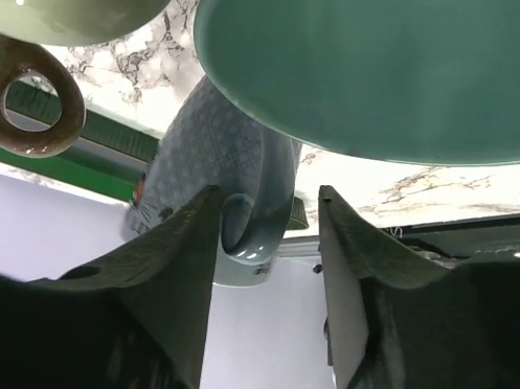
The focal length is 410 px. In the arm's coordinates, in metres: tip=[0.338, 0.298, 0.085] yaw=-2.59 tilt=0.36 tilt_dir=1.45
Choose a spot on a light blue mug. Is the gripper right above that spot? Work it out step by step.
Light blue mug: at (212, 144)
Spot straight below the gripper: (269, 195)
Error right in the picture ≈ -0.022 m
Error up in the picture ≈ 0.011 m
Picture right, in the arm's axes = (cos(yaw), sin(yaw)) = (cos(-2.59), sin(-2.59)) = (-0.852, -0.524)
Picture up, in the arm's axes = (-sin(yaw), cos(yaw)) = (0.524, -0.852)
Move = error right * picture right + error up * picture up = -0.022 * (-0.852, -0.524) + 0.011 * (0.524, -0.852) = (0.025, 0.002) m
New position = tip + move = (0.338, 0.298) + (0.025, 0.002) = (0.363, 0.300) m
Distance to move = sqrt(0.025^2 + 0.002^2) = 0.025 m
Lined up (within 0.02 m)? 0.025 >= 0.02, so no
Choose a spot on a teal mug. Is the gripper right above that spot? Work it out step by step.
Teal mug: at (441, 19)
Spot straight below the gripper: (269, 195)
Error right in the picture ≈ 0.042 m
Error up in the picture ≈ 0.049 m
Picture right, in the arm's axes = (cos(yaw), sin(yaw)) = (cos(-2.59), sin(-2.59)) = (-0.852, -0.524)
Picture up, in the arm's axes = (-sin(yaw), cos(yaw)) = (0.524, -0.852)
Move = error right * picture right + error up * picture up = 0.042 * (-0.852, -0.524) + 0.049 * (0.524, -0.852) = (-0.010, -0.064) m
New position = tip + move = (0.338, 0.298) + (-0.010, -0.064) = (0.328, 0.234) m
Distance to move = sqrt((-0.010)^2 + (-0.064)^2) = 0.065 m
Lined up (within 0.02 m)? 0.065 >= 0.02, so no
